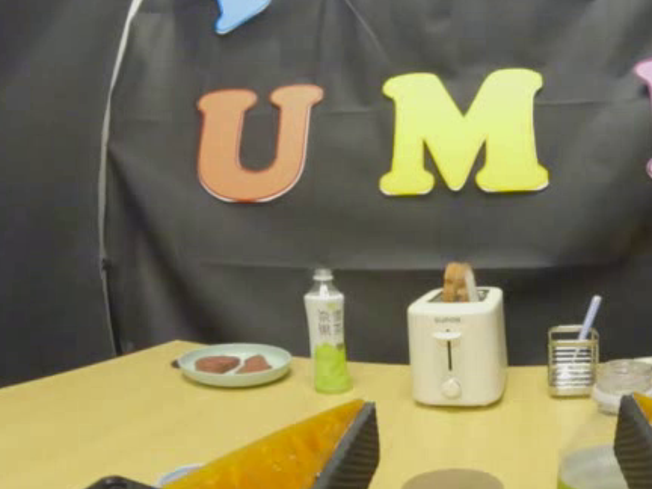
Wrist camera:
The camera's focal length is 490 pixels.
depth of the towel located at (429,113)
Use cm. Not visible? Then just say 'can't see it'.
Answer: can't see it
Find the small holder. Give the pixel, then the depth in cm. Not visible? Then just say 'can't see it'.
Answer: (572,361), 59.3 centimetres
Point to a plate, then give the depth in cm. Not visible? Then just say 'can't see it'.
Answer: (234,364), 79.3 centimetres
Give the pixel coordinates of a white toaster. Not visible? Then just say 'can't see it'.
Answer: (458,346)
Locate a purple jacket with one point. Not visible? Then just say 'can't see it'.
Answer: can't see it
